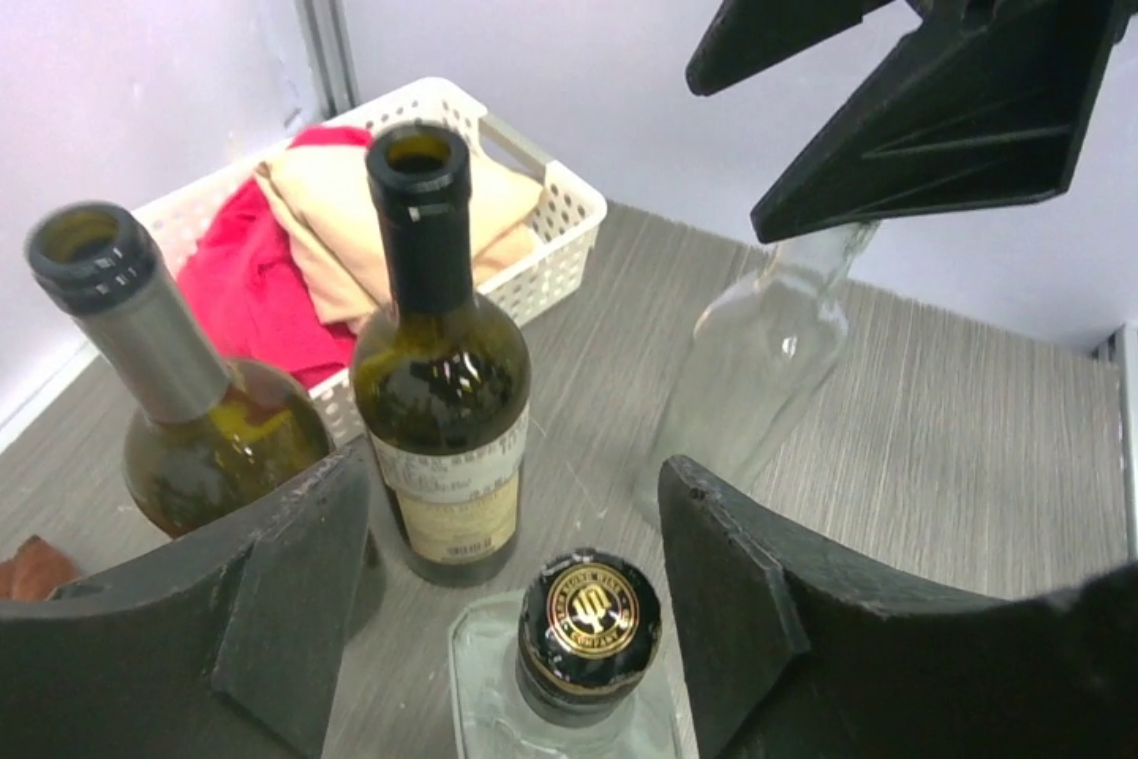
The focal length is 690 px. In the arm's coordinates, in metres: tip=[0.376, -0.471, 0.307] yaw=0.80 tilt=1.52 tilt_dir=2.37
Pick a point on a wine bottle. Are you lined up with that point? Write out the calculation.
Wine bottle: at (441, 364)
Spot straight below the gripper: (517, 724)
Gap right in the picture ≈ -0.026 m
Gap up in the picture ≈ 0.079 m
Picture right, in the arm's axes = (cos(yaw), sin(yaw)) = (cos(0.80), sin(0.80)) = (0.697, 0.717)
Picture up, in the arm's axes = (-sin(yaw), cos(yaw)) = (-0.717, 0.697)
Move = gap right × picture right + gap up × picture up = -0.026 × (0.697, 0.717) + 0.079 × (-0.717, 0.697) = (-0.075, 0.036) m
Goal = tip + move = (0.376, -0.471) + (-0.075, 0.036) = (0.301, -0.435) m
Length of the move = √((-0.075)² + 0.036²) = 0.083 m
Lined up (within 0.02 m)? 0.083 ≥ 0.02, so no
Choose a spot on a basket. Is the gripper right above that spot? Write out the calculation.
Basket: at (544, 277)
Spot straight below the gripper: (517, 724)
Gap right in the picture ≈ 0.018 m
Gap up in the picture ≈ 0.280 m
Picture right, in the arm's axes = (cos(yaw), sin(yaw)) = (cos(0.80), sin(0.80)) = (0.697, 0.717)
Picture up, in the arm's axes = (-sin(yaw), cos(yaw)) = (-0.717, 0.697)
Move = gap right × picture right + gap up × picture up = 0.018 × (0.697, 0.717) + 0.280 × (-0.717, 0.697) = (-0.188, 0.208) m
Goal = tip + move = (0.376, -0.471) + (-0.188, 0.208) = (0.188, -0.263) m
Length of the move = √((-0.188)² + 0.208²) = 0.280 m
Lined up (within 0.02 m)? 0.280 ≥ 0.02, so no
